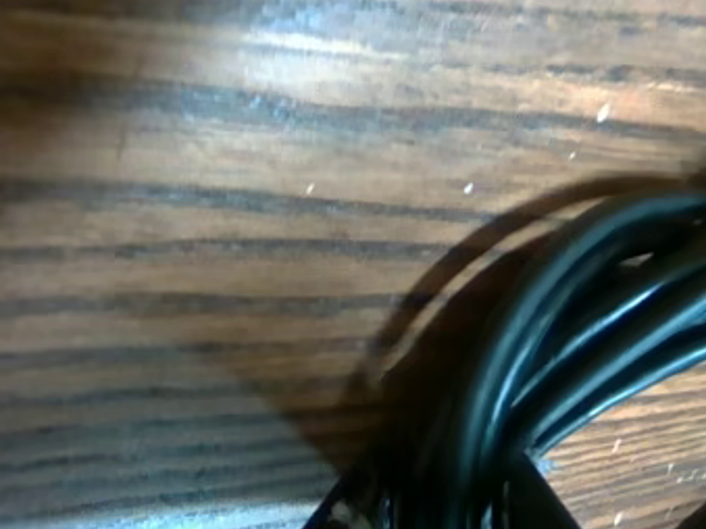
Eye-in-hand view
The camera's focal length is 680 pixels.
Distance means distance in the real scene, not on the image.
Could you work out the distance between the point at (679, 190) and the point at (111, 330)? 2.9 in
Please tell me the depth of the point at (679, 190) as seen from the camera. 3.5 in
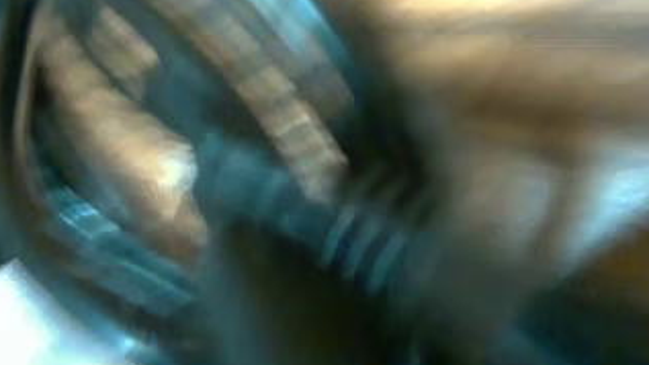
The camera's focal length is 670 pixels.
Could you work out the distance between the point at (422, 3) and the point at (516, 146)? 0.8 in
Please tell me the depth of the point at (422, 3) as seen from the camera. 3.0 in
